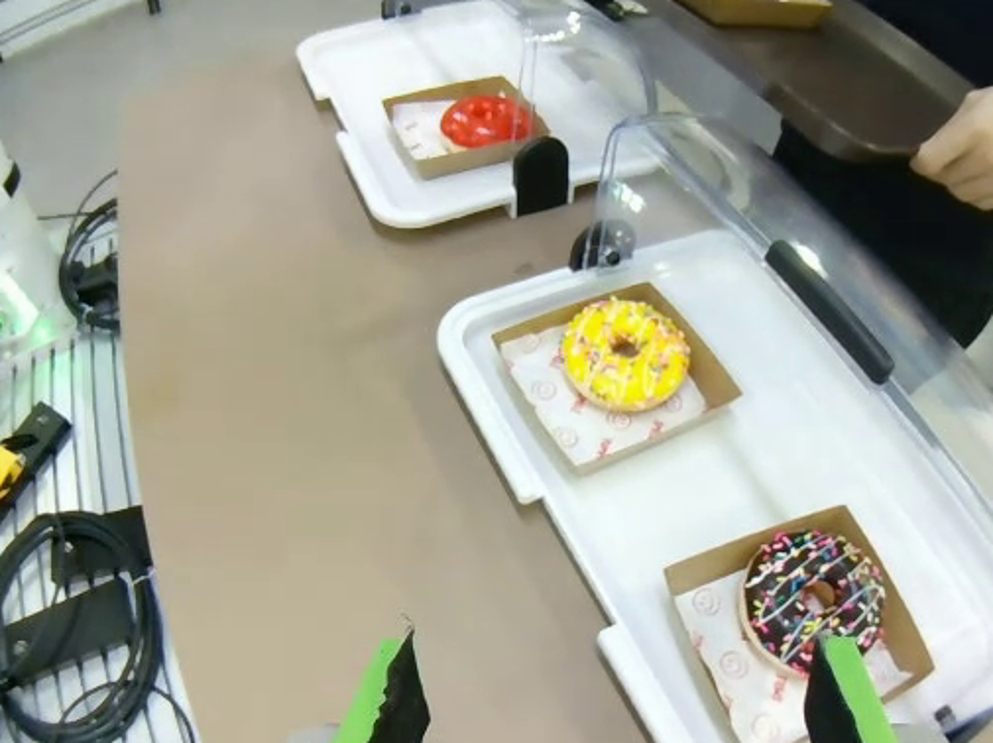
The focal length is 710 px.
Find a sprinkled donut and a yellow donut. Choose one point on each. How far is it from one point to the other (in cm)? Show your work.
Sprinkled donut: at (811, 580), depth ≈ 42.6 cm
Yellow donut: at (628, 354), depth ≈ 51.9 cm
Offset in the image plane ≈ 18.8 cm
Depth offset = 51.9 - 42.6 = 9.3 cm
Total distance = √(offset in the image plane² + depth offset²) = √(18.8² + 9.3²) = 21.0 cm
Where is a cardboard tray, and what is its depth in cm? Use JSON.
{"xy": [445, 166], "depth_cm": 63.4}
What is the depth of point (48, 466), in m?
0.600
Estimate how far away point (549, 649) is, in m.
0.431
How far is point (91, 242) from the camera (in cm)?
73.4
